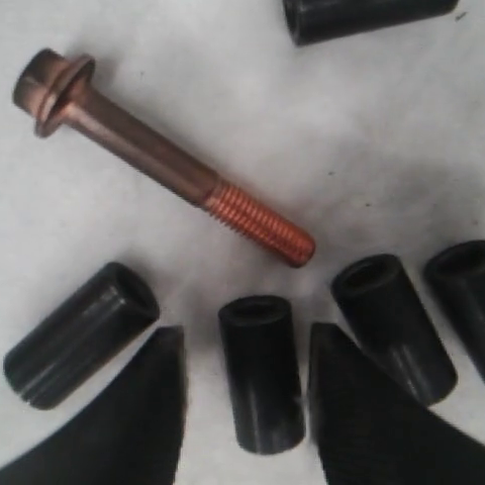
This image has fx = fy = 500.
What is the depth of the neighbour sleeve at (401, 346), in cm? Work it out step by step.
Real size ≈ 3.7 cm
Endpoints: (357, 261), (432, 404)
Apparent size = sqrt((432 - 357)^2 + (404 - 261)^2) = 161 px
Distance = focal length * real size / apparent size = 500 * 3.7 / 161 = 11.5 cm
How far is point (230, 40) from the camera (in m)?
0.11
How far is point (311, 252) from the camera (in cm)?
12.0
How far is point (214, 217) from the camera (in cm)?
11.6
